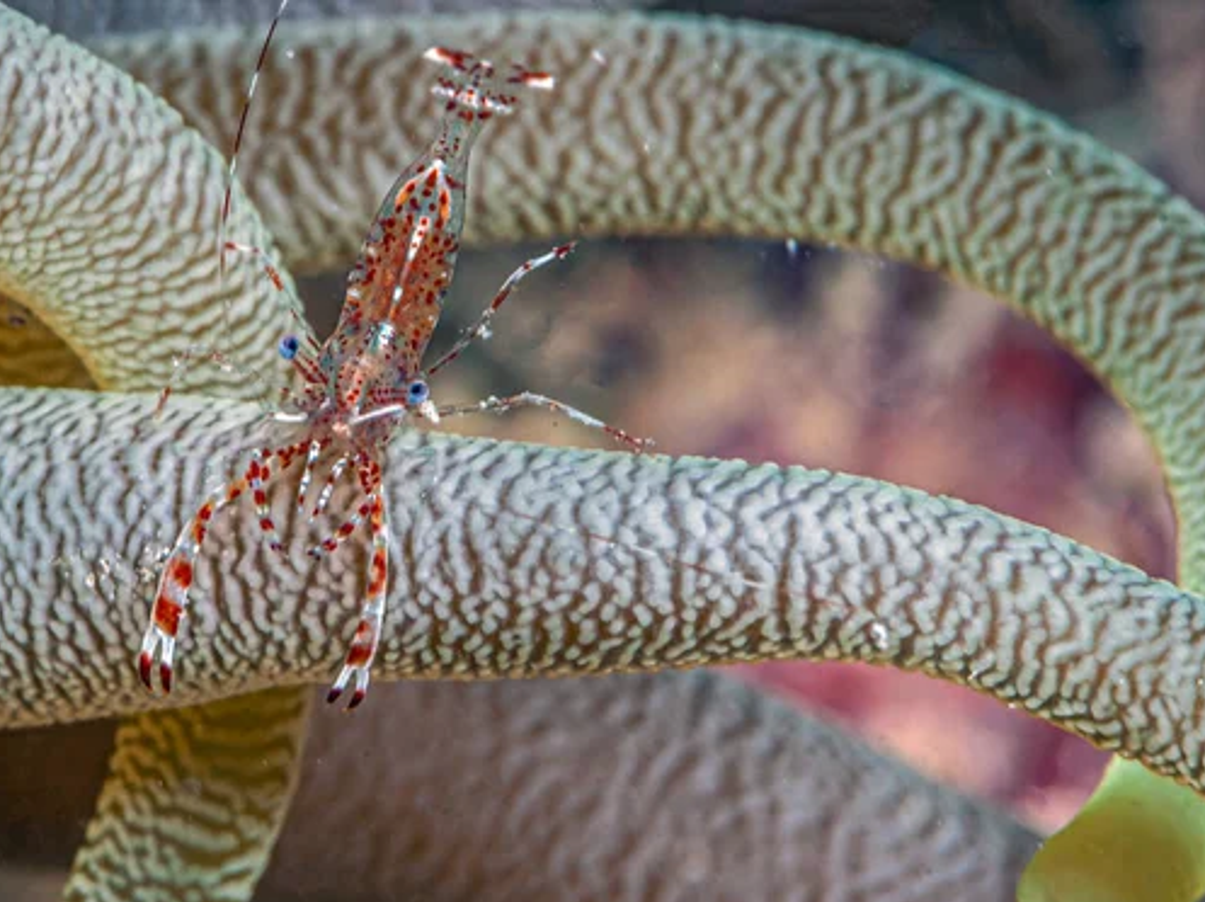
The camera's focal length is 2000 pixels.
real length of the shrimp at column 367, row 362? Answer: Roughly 1.3 inches.
